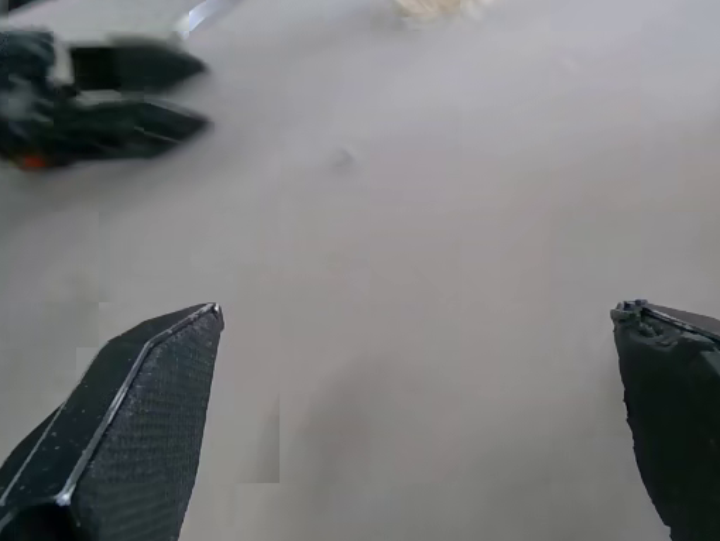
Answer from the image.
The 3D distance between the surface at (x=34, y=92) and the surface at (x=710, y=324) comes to 28 centimetres.
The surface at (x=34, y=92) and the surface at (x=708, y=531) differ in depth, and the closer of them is the surface at (x=708, y=531).
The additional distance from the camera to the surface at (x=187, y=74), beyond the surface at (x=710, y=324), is 22 centimetres.
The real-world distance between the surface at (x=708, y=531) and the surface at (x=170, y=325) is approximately 8 centimetres.
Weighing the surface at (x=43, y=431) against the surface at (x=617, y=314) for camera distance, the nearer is the surface at (x=43, y=431).
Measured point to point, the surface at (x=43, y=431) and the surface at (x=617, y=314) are 9 centimetres apart.
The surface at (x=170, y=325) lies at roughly 8 centimetres from the camera.
